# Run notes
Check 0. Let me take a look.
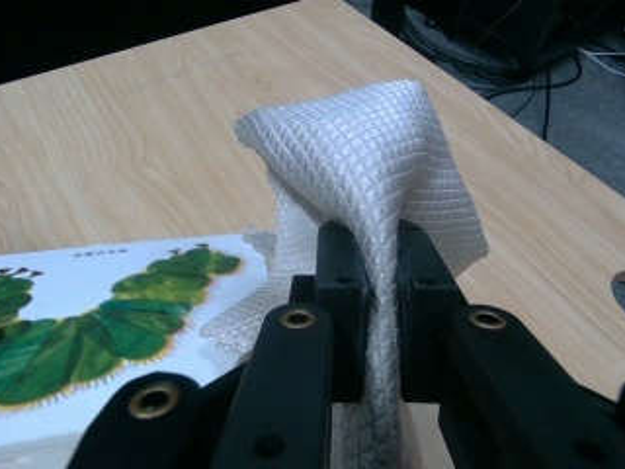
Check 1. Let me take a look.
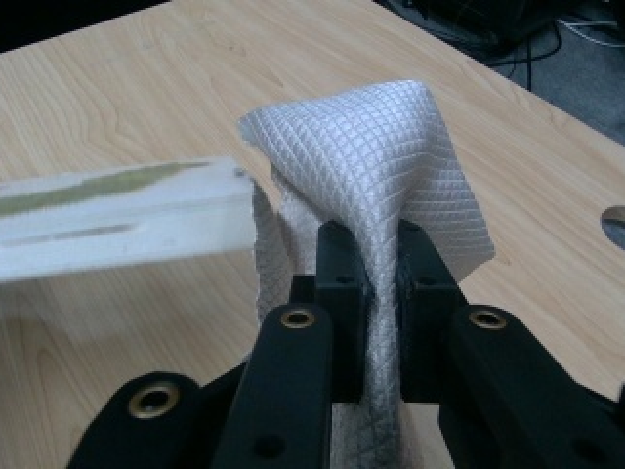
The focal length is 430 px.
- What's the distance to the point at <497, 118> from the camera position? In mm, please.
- 397 millimeters
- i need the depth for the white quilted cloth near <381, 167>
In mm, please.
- 95 millimeters
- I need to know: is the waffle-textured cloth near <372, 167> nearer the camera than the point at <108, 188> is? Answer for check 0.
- Yes
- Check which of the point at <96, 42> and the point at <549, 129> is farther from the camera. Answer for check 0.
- The point at <549, 129>
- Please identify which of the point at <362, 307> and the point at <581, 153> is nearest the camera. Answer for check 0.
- The point at <362, 307>
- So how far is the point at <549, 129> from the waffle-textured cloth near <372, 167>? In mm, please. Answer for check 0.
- 1500 millimeters
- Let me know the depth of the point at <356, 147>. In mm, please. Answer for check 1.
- 96 millimeters
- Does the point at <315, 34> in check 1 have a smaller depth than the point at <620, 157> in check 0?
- Yes
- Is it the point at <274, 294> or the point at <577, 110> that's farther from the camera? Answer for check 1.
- The point at <577, 110>
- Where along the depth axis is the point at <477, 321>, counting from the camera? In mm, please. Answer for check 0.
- 71 millimeters
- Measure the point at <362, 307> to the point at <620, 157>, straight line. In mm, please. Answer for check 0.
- 1541 millimeters
